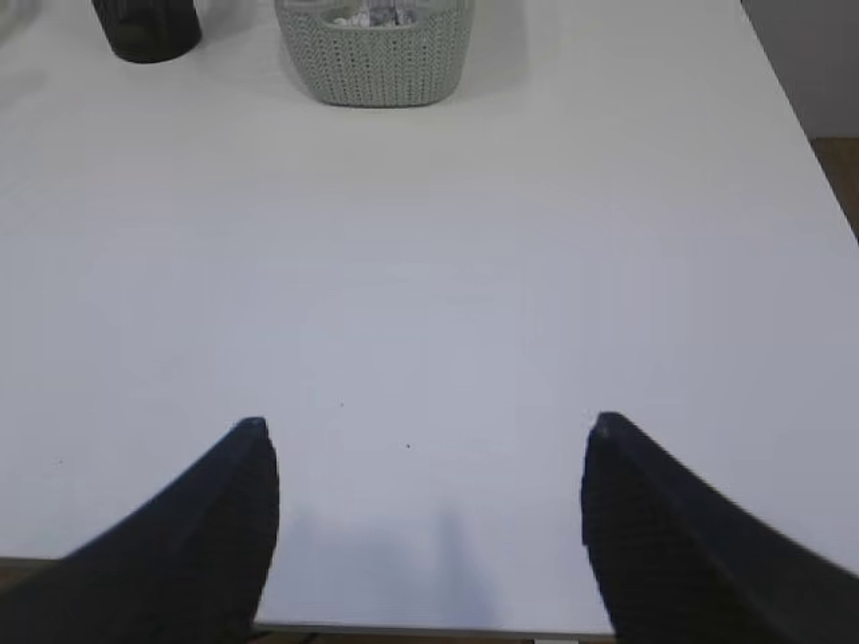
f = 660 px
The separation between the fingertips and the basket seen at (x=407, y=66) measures 42.4 cm.
